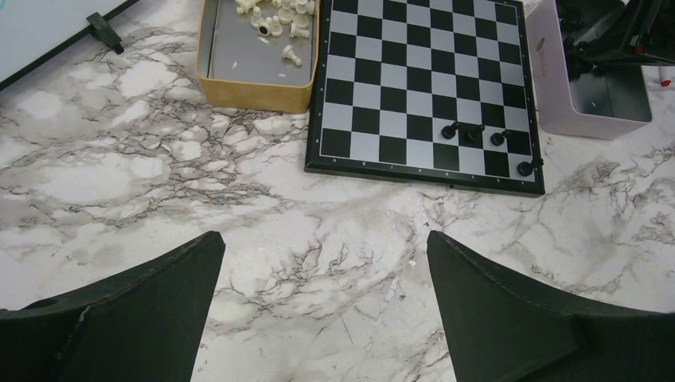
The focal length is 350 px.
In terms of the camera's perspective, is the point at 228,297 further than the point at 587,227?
No

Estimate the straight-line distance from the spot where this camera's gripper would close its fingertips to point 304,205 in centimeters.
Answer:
21.8

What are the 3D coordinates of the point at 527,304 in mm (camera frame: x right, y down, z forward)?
(40, 23, 72)

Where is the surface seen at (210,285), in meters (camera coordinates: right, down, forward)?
(-0.051, 0.035, 0.134)

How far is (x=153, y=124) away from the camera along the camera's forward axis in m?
0.359

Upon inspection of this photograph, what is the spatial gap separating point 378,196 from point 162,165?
228 mm

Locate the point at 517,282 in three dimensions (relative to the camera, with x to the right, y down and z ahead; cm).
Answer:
(4.6, 2.3, 8.9)

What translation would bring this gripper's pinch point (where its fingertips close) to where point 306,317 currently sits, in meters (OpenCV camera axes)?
(-0.027, 0.100, 0.186)

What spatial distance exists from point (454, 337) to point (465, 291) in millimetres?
21

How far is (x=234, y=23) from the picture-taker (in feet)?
1.326

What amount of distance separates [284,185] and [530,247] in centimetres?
29.0

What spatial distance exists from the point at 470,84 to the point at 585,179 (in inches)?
7.55

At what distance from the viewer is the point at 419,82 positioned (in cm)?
41.1

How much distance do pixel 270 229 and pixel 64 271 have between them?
0.188m

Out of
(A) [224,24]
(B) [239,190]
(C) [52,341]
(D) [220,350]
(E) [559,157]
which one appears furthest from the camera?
(E) [559,157]

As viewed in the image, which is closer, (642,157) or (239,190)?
(239,190)

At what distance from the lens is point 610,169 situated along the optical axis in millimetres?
447

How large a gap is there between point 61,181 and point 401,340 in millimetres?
367

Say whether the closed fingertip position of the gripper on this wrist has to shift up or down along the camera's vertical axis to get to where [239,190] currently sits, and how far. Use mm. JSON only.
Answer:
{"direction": "up", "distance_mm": 23}

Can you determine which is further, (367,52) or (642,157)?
(642,157)

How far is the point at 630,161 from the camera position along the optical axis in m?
0.457

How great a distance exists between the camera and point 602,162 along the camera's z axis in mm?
448

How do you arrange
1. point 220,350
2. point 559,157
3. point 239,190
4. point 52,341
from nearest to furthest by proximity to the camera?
point 52,341 → point 220,350 → point 239,190 → point 559,157

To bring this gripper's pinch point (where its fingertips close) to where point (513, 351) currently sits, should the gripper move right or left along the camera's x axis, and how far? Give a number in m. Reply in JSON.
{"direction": "right", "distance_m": 0.046}

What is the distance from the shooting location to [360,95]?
393 millimetres

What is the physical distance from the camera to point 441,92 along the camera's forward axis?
0.412m

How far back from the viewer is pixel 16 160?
32.7 cm
